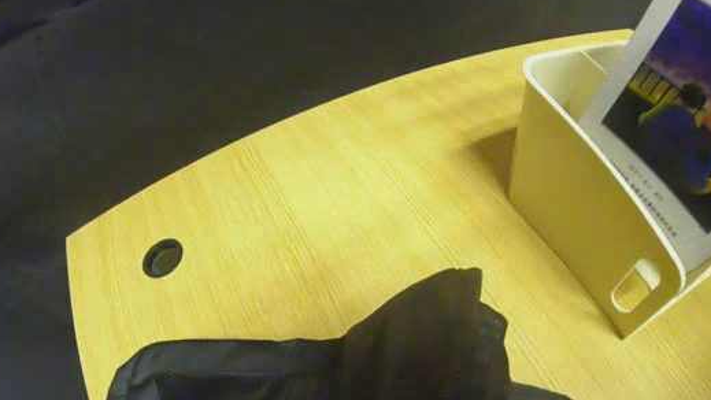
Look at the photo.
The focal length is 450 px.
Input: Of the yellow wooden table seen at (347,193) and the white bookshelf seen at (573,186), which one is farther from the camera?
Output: the yellow wooden table
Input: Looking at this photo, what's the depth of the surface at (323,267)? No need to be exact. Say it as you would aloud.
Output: forty-five centimetres
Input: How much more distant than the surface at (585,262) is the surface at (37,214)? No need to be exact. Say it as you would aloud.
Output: ten centimetres
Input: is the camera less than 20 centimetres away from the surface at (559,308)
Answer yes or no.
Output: no
